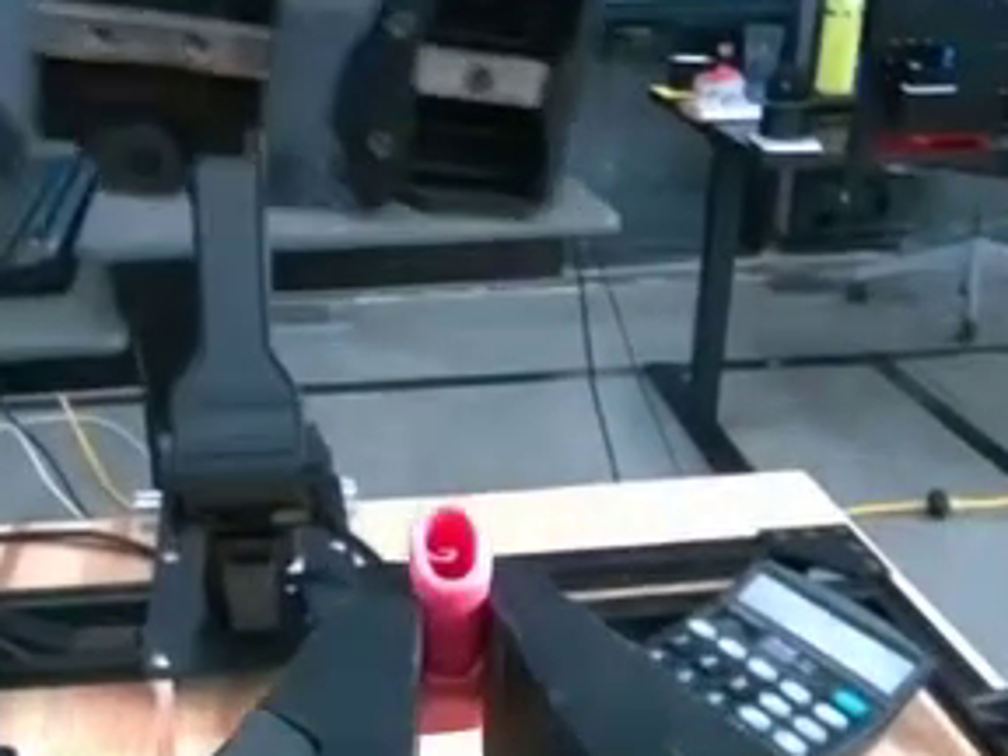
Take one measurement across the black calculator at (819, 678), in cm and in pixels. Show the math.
Actual size ≈ 11.0 cm
Edges: (712, 605), (888, 726)
Size in pixels = √((888 - 712)² + (726 - 605)²) = 214 px
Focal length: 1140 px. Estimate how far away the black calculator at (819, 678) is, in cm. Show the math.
Depth = focal length · actual size / size in pixels = 1140 · 11.0 / 214 = 58.6 cm
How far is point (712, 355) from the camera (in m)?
2.703
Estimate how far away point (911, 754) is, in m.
0.572
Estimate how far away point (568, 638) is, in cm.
8.7
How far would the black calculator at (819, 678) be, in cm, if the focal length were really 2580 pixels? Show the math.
Depth = focal length · actual size / size in pixels = 2580 · 11.0 / 214 = 132.6 cm
